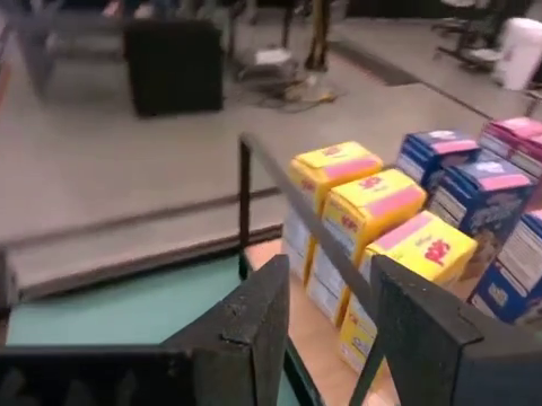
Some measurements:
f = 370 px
Give the 3D distance separating pixel x=134, y=292 and pixel x=490, y=178. It comes to 0.36 meters.
Relative to the camera, is pixel x=490, y=178 nearer than pixel x=26, y=79? Reply YES or NO. YES
which is nearer, pixel x=134, y=292 or pixel x=360, y=63 Going with pixel x=134, y=292.
Depth of pixel x=274, y=81 minus depth of pixel x=428, y=147? 2.54 meters more distance.
what depth is pixel x=192, y=47 at Looks like 2.09 meters.
How far would I have to move to get from pixel x=274, y=81 to pixel x=428, y=147 in a straight line? 2.70 meters or so.
How far apart are pixel x=360, y=63 and pixel x=192, y=47 in real space, point to point? That's roughly 1.91 meters.
